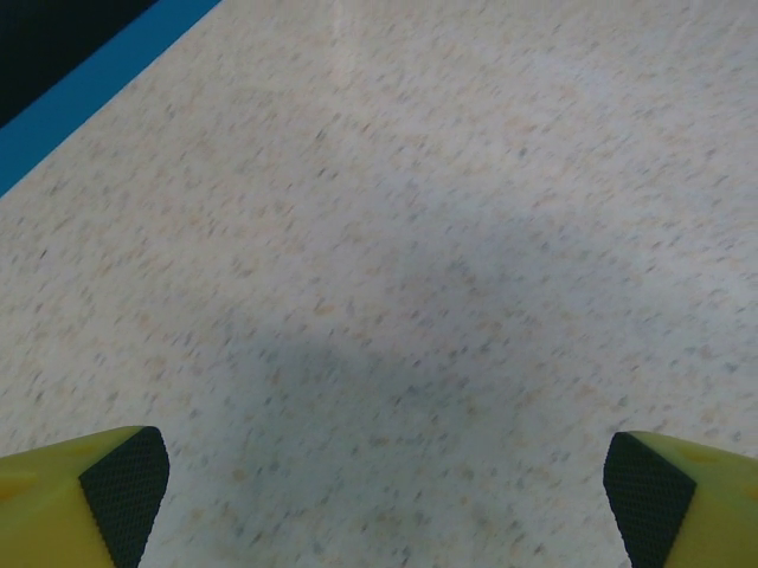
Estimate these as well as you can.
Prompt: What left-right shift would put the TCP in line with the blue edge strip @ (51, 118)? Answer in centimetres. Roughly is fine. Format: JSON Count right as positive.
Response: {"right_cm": -19}

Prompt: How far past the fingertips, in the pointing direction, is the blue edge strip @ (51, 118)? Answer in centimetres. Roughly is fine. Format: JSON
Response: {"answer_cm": 20}

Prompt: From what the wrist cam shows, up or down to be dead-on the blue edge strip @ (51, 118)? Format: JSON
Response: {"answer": "up"}

